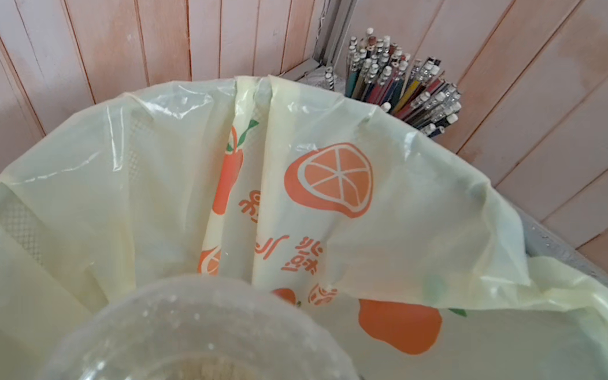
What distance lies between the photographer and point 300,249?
274mm

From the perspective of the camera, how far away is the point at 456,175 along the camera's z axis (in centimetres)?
20.8

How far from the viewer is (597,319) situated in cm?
18.1

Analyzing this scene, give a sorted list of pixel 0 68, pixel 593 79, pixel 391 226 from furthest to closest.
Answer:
pixel 593 79 → pixel 0 68 → pixel 391 226

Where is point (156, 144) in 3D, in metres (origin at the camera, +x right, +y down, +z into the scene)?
(-0.080, -0.023, 0.198)

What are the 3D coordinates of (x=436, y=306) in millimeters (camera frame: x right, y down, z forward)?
(65, 57, 228)

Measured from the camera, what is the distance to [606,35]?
1.619ft

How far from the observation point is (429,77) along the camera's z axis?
1.454 feet

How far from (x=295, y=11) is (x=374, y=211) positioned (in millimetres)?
449

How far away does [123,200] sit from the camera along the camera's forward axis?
0.193 m

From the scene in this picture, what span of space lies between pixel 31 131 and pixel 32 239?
0.274 metres

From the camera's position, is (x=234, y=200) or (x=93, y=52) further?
(x=93, y=52)

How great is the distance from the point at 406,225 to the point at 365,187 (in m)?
0.027

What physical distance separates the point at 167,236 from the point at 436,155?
0.160 m

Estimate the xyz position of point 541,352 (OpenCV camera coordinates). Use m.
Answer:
(0.094, 0.062, 0.193)

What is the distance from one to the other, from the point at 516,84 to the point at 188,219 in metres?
0.492

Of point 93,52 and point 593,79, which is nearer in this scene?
point 93,52

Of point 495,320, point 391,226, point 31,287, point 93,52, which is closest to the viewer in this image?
point 31,287

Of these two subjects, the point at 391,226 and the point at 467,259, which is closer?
the point at 467,259

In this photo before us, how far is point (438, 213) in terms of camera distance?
215 mm

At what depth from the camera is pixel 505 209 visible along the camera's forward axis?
0.647 feet

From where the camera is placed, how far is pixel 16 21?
0.928 feet

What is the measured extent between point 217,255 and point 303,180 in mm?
82
